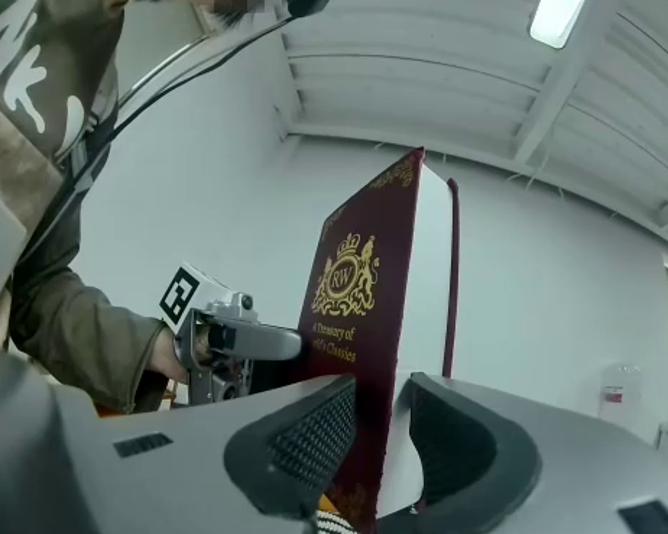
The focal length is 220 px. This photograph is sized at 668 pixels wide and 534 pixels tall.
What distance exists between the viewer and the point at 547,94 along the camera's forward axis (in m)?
0.708

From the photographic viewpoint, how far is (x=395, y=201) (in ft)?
0.420

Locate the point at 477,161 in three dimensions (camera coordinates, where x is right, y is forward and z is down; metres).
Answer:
(1.081, 1.357, -0.841)

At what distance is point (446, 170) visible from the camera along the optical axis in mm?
1519

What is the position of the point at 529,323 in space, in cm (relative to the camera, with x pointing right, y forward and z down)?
(120.3, 99.8, 36.4)

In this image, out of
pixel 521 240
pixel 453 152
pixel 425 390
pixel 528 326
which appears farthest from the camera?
pixel 453 152

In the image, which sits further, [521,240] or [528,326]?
[521,240]

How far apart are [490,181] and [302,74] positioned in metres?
1.765

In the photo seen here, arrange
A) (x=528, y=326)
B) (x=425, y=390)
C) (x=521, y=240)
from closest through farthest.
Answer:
(x=425, y=390) → (x=528, y=326) → (x=521, y=240)

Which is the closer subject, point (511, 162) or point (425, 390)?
point (425, 390)

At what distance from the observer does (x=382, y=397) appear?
0.098 meters

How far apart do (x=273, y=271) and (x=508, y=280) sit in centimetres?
157.5

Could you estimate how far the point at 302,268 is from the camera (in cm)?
147.3

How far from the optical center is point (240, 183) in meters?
1.634

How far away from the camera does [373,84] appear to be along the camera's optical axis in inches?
53.10

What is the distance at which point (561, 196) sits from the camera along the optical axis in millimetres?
1193

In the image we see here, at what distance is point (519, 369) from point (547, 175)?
4.860 feet

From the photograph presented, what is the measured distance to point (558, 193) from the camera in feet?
3.994

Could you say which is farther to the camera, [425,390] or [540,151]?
[540,151]

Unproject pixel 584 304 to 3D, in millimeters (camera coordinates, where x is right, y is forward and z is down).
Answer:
(1731, 902, 275)

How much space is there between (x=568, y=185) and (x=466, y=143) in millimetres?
949

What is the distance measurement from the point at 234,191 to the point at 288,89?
0.953 metres

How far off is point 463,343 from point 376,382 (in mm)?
1271
